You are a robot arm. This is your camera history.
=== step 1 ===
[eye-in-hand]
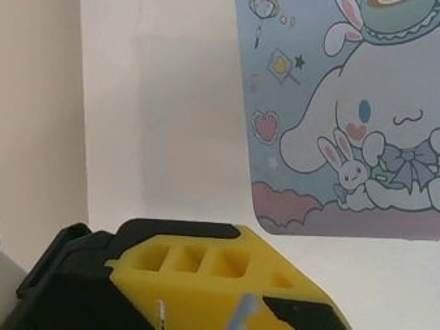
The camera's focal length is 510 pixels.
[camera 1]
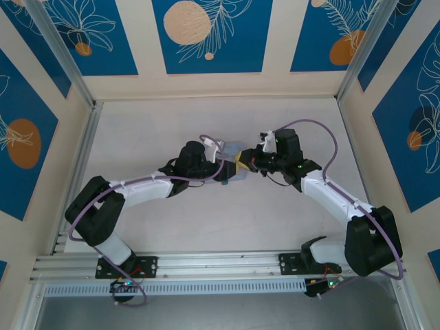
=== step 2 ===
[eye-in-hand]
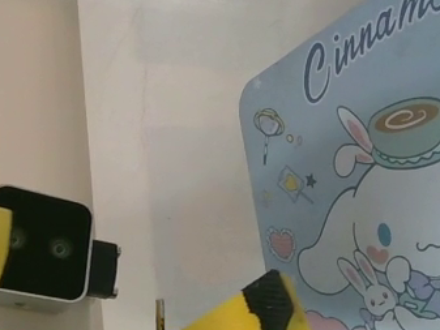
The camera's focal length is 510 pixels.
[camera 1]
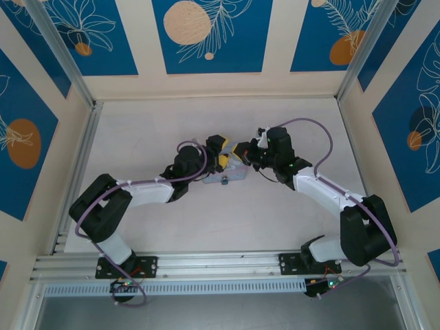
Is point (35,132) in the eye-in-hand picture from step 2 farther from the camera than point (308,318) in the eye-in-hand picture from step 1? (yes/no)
Yes.
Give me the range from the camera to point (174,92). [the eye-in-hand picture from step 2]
47.8 cm.
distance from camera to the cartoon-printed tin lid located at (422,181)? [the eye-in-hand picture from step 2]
17.4 cm.
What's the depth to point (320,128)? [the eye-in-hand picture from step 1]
21.3 cm.
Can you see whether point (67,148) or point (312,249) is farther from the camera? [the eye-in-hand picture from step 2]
Point (67,148).
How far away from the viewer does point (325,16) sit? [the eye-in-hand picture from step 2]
31.4 cm.
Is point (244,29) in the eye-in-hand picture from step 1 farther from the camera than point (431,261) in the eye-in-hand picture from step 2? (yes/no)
Yes.
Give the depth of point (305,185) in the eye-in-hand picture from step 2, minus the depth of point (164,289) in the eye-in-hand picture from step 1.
8.3 cm.
